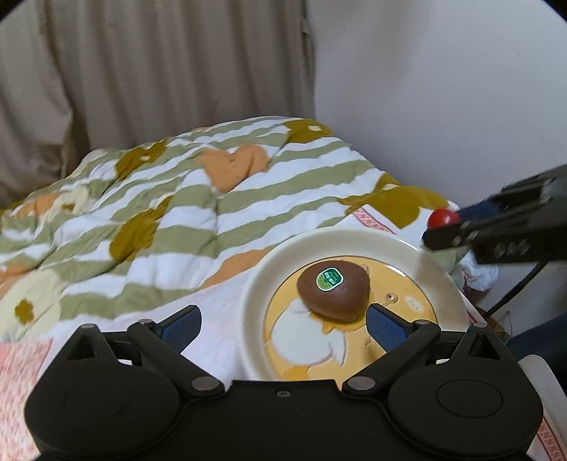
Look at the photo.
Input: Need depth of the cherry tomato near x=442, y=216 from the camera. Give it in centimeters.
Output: 18.2
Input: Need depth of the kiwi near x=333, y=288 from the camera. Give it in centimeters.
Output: 20.4
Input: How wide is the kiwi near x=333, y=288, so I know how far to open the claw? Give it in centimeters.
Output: 6.2
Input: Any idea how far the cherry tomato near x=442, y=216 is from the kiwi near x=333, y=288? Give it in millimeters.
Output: 106
